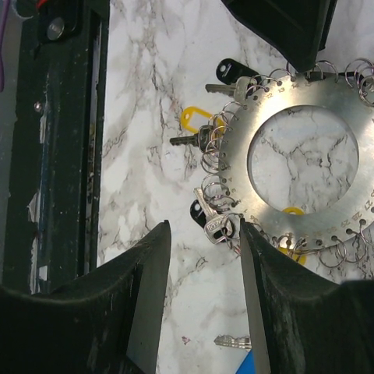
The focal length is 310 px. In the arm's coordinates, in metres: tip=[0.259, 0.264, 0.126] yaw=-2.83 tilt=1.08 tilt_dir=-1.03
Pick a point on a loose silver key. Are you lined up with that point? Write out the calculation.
Loose silver key: at (230, 340)
Where the gripper would land if lowered straight down: (262, 232)
Gap right in the picture ≈ -0.031 m
Gap up in the picture ≈ -0.089 m
Picture right, in the arm's axes = (cos(yaw), sin(yaw)) = (cos(-2.83), sin(-2.83)) = (-0.952, -0.307)
Picture up, in the arm's axes = (-sin(yaw), cos(yaw)) = (0.307, -0.952)
Move = gap right · picture right + gap up · picture up = -0.031 · (-0.952, -0.307) + (-0.089) · (0.307, -0.952) = (0.002, 0.094) m
New position = tip + move = (0.259, 0.264) + (0.002, 0.094) = (0.261, 0.358) m
Length of the move = √(0.002² + 0.094²) = 0.094 m
Lined up (within 0.02 m)? 0.094 ≥ 0.02, so no
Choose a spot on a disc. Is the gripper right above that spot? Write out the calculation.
Disc: at (234, 148)
Where the gripper would land if lowered straight down: (262, 232)
Gap right in the picture ≈ -0.021 m
Gap up in the picture ≈ 0.072 m
Picture right, in the arm's axes = (cos(yaw), sin(yaw)) = (cos(-2.83), sin(-2.83)) = (-0.952, -0.307)
Picture up, in the arm's axes = (-sin(yaw), cos(yaw)) = (0.307, -0.952)
Move = gap right · picture right + gap up · picture up = -0.021 · (-0.952, -0.307) + 0.072 · (0.307, -0.952) = (0.042, -0.062) m
New position = tip + move = (0.259, 0.264) + (0.042, -0.062) = (0.301, 0.202) m
Length of the move = √(0.042² + (-0.062)²) = 0.075 m
Lined up (within 0.02 m)? 0.075 ≥ 0.02, so no
